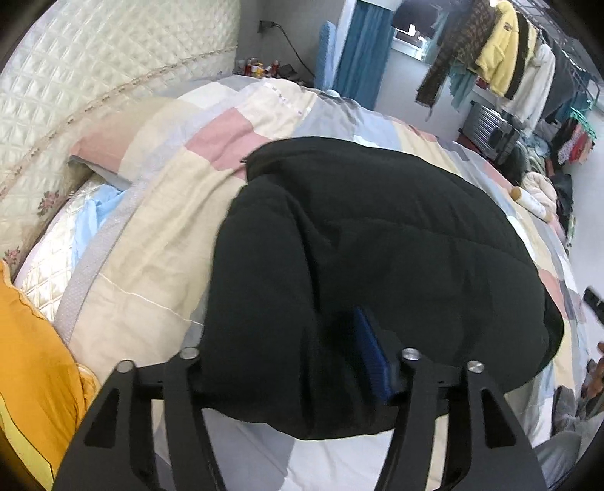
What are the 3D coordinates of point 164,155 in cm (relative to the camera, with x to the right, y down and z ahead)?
(-23.4, -16.3, 33.2)

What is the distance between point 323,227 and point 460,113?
254.2 cm

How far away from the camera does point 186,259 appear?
0.899 ft

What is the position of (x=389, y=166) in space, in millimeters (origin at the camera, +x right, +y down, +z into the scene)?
(82, -75, 191)

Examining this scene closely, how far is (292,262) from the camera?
12.7cm

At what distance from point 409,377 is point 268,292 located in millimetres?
73

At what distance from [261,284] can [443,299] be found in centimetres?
11.4

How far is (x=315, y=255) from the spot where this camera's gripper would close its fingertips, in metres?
0.033

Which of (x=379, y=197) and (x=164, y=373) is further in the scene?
(x=379, y=197)

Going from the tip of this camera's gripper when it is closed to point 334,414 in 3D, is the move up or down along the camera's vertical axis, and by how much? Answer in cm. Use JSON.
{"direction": "down", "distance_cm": 4.1}

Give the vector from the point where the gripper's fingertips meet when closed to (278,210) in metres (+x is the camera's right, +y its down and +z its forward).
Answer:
(-0.013, -0.060, 0.019)

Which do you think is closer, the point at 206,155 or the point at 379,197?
the point at 379,197

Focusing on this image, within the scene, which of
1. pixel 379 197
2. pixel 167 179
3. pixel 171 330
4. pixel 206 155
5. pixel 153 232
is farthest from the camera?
pixel 206 155

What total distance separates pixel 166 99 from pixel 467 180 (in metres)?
0.894

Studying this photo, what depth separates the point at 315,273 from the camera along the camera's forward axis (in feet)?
0.439

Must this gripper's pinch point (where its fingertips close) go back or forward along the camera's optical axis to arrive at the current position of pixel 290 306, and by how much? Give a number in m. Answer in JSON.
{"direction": "back", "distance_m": 0.023}

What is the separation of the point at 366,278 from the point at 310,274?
0.109 feet

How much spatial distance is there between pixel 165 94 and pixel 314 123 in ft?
1.362

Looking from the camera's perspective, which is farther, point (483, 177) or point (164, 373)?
point (483, 177)

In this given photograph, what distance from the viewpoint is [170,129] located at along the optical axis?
0.356 metres

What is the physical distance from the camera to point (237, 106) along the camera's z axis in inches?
17.93

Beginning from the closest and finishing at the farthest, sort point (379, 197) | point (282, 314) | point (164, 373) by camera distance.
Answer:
point (164, 373), point (282, 314), point (379, 197)

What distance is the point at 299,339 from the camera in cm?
9.8

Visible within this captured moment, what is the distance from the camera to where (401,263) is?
0.447 ft

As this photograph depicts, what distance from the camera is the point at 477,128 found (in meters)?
1.429

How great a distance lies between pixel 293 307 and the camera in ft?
0.357

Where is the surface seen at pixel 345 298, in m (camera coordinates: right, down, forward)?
(0.026, 0.028, 0.127)
